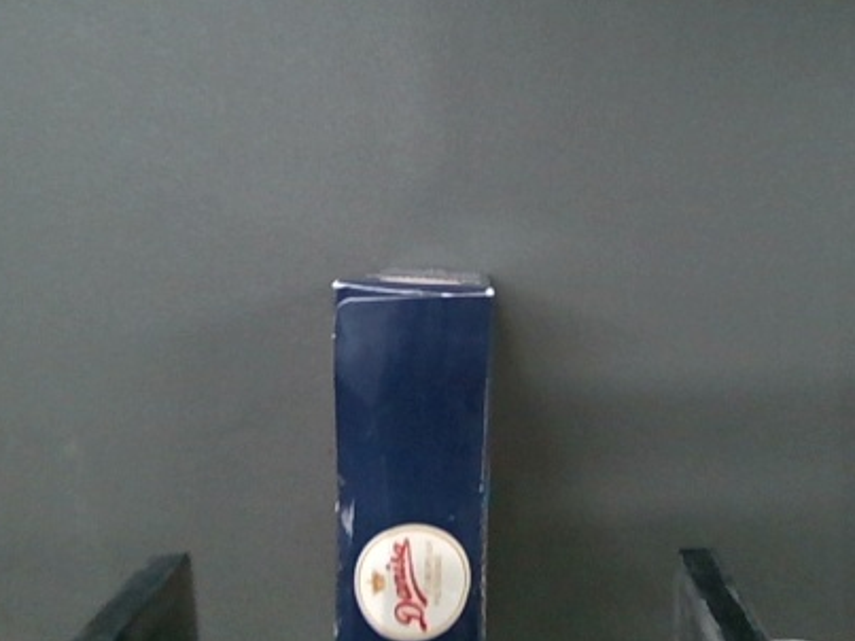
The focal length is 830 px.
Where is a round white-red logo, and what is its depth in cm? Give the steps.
Location: (414, 580)
Edge pixels: (355, 584), (469, 584)
Apparent span = 469 − 355 = 114 px
Physical span ≈ 3.0 cm
Distance from the camera = focal length × physical span / apparent span = 830 × 3.0 / 114 = 21.8 cm
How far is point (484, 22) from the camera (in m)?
0.326
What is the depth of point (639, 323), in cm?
33.4
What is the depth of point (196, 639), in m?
0.149
